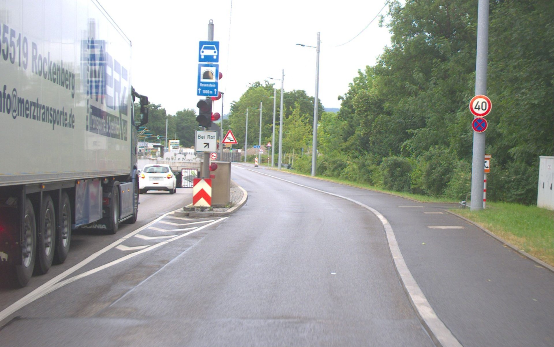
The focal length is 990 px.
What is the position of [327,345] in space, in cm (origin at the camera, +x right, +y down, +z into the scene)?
(44, 144, 821)

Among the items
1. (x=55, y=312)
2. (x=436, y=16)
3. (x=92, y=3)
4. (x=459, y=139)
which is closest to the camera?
(x=55, y=312)

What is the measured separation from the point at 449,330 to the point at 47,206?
17.8ft

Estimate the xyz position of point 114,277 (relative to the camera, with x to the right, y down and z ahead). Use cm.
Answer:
(-205, 135, 1263)

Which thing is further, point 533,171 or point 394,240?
point 533,171

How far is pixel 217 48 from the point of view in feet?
88.8

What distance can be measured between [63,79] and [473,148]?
32.6 m

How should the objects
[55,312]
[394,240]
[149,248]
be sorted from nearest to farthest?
[55,312]
[149,248]
[394,240]

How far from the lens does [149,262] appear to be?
14.4 metres

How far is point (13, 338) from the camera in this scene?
7.97 meters

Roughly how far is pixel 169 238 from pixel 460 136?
92.0 feet

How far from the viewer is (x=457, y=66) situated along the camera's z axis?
4884 cm

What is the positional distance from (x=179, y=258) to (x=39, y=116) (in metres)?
4.71

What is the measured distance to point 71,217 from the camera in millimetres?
13606

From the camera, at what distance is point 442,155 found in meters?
48.7

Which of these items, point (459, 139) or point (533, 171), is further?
point (459, 139)

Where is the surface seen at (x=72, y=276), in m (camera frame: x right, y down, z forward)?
(-2.59, 1.34, 12.59)

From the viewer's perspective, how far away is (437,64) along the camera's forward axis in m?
55.8

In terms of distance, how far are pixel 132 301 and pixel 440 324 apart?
3370 mm

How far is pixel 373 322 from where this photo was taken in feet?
30.9

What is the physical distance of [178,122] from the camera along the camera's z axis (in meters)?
27.1

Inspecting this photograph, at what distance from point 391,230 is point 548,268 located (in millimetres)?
8017

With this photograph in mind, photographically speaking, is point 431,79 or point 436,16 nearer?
point 431,79
